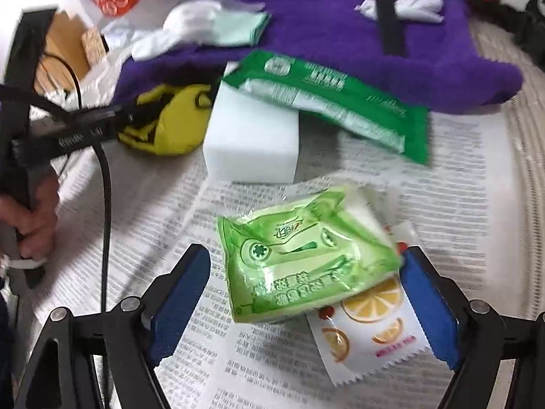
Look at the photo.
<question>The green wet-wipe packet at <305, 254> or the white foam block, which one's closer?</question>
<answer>the green wet-wipe packet</answer>
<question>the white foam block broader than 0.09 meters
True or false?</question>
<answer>false</answer>
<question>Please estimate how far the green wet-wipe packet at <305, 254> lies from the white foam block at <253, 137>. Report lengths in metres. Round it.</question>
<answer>about 0.07 meters</answer>
